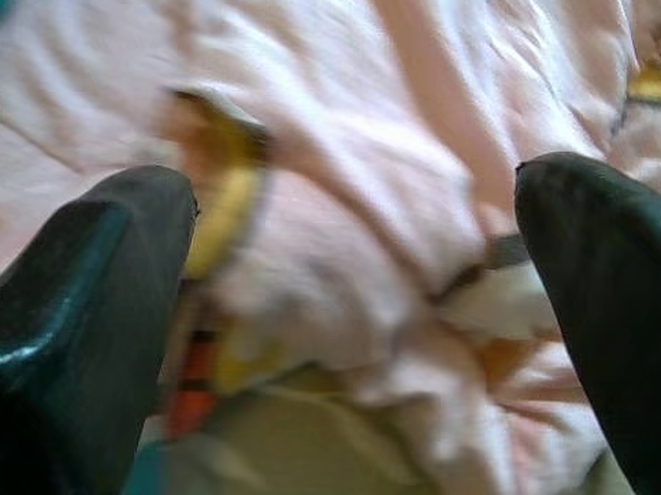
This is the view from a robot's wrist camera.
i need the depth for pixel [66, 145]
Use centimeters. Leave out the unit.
26.2
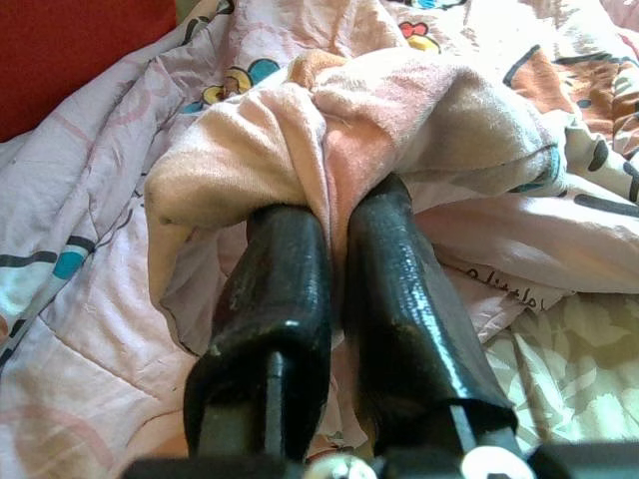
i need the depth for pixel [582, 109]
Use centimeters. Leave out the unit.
46.6
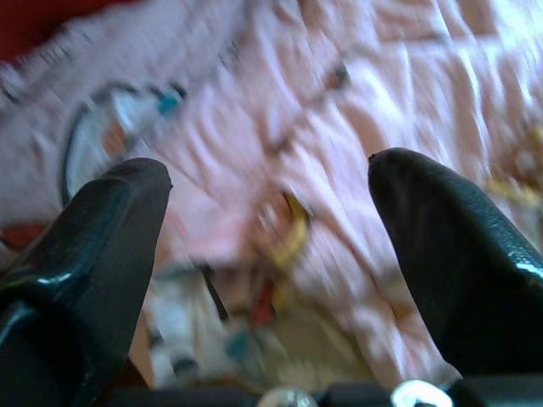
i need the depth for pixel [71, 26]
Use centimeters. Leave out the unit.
39.4
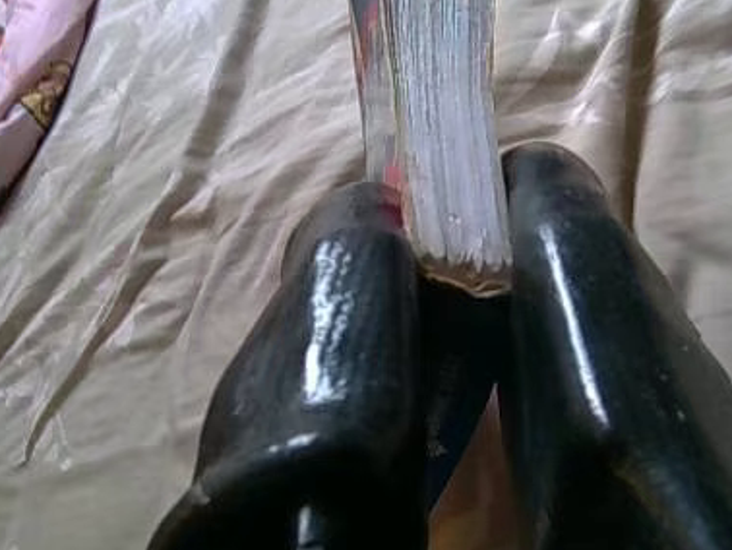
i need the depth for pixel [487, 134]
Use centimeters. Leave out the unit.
7.5
